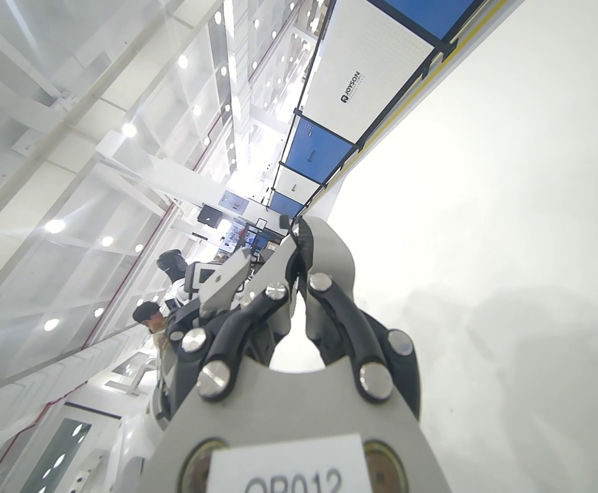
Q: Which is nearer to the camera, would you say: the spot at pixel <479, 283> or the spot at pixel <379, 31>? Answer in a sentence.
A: The spot at pixel <479, 283> is closest.
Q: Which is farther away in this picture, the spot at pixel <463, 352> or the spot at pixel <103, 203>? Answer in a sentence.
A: The spot at pixel <103, 203> sits farther back.
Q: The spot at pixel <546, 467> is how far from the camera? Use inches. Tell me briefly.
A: 3.6 inches.
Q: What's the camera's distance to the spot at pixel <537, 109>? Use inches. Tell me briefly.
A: Roughly 6.8 inches from the viewpoint.
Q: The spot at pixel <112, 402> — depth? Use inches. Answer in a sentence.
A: It's roughly 151.3 inches from the lens.
